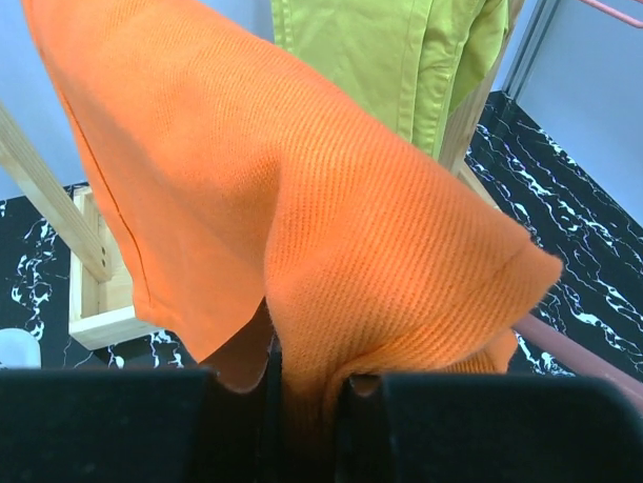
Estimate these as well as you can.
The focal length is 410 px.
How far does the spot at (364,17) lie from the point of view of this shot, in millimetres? Roughly 362 millimetres from the viewpoint.
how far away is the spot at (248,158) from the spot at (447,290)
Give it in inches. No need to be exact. Looks like 2 inches.
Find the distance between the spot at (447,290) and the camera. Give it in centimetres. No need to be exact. Looks like 7 centimetres.
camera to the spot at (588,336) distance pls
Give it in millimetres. Roughly 511 millimetres.
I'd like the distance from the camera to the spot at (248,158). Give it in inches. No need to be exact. About 4 inches.
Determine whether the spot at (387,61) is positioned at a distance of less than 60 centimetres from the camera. Yes.
